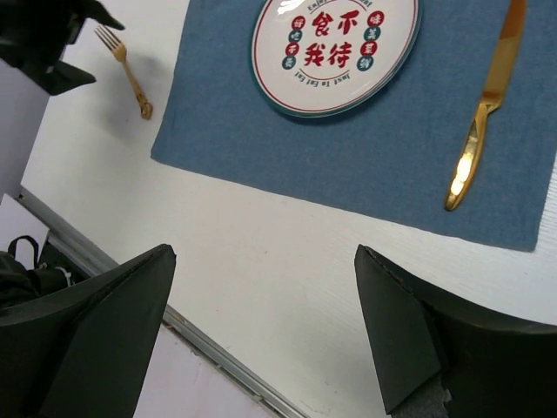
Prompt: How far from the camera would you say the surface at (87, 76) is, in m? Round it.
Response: It's 0.48 metres away.

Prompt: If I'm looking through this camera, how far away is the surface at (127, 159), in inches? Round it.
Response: Looks like 21 inches.

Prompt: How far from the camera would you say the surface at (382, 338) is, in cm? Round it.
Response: Around 11 centimetres.

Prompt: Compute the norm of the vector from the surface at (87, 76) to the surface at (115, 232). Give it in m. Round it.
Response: About 0.24 metres, straight-line.

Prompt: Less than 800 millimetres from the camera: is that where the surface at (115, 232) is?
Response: Yes

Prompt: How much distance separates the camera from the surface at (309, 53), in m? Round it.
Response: 0.40 metres from the camera.

